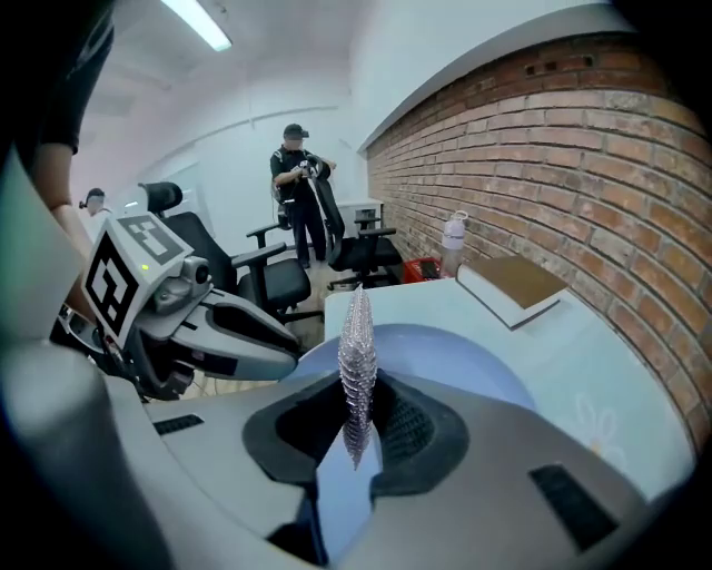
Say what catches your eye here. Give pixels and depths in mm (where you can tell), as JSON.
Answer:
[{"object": "brown book", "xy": [512, 284], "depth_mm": 240}, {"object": "standing person", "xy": [298, 190]}, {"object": "plate", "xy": [456, 362], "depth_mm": 172}, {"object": "scrubber", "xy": [356, 346]}]

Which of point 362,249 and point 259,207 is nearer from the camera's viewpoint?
point 362,249

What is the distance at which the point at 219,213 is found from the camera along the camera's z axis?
211.0 centimetres

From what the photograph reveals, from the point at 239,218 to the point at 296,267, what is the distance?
2.086 m

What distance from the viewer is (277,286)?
898 mm

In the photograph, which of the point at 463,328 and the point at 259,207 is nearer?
the point at 463,328

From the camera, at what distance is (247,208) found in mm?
2186

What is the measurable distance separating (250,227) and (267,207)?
0.428m

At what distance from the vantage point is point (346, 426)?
0.318 feet

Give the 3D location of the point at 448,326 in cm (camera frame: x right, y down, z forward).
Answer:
(13.7, 6.1, 24.0)

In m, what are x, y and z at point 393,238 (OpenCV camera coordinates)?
(0.329, -0.472, 1.601)

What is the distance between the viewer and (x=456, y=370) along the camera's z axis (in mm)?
167

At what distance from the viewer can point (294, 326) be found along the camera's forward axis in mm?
1254

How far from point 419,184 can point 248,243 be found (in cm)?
264.7

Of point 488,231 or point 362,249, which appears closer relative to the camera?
point 488,231

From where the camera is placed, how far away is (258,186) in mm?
2071

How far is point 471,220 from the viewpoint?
0.633 metres
